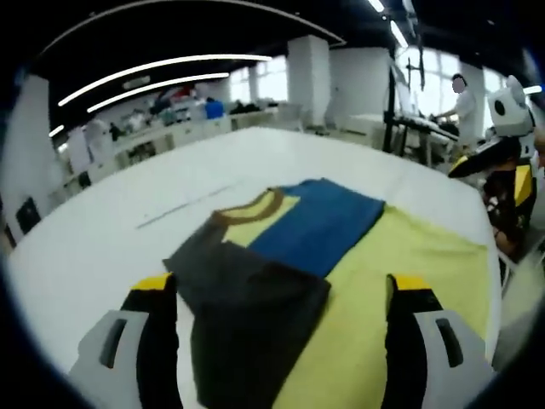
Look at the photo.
Out of the spot at [272, 63] and the garment at [315, 230], the one further from the camera is the spot at [272, 63].
The estimated depth of the spot at [331, 188] from the camera is 34 centimeters.
The spot at [133, 162] sits 306 centimeters from the camera.
The spot at [240, 149] appears at a camera distance of 64 centimeters.
Measured from the camera, the spot at [209, 303] is 15 centimeters away.
The camera is separated from the spot at [341, 51] by 326 centimeters.
